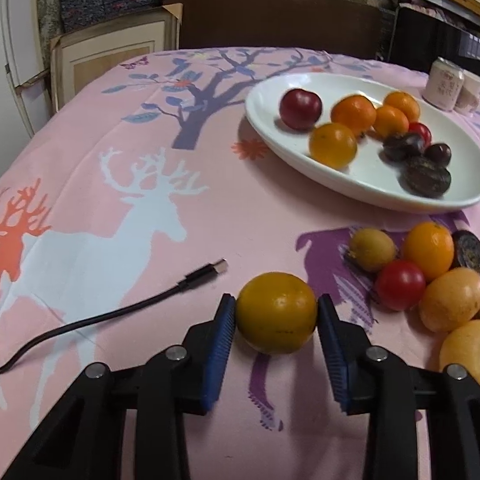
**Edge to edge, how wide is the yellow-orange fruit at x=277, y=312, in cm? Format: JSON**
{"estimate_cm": 3.4}

